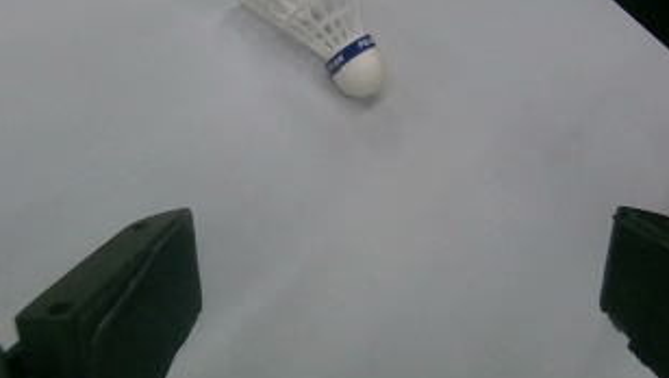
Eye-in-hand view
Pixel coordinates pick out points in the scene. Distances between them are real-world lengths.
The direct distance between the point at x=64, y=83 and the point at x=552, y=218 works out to 0.233 meters.
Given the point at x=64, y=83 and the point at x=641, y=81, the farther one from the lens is the point at x=641, y=81.
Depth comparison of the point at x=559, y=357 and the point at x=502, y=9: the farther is the point at x=502, y=9.
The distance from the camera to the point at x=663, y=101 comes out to 0.314 meters.
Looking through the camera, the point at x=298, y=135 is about 0.216 meters away.
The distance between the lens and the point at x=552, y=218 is 0.238 meters.
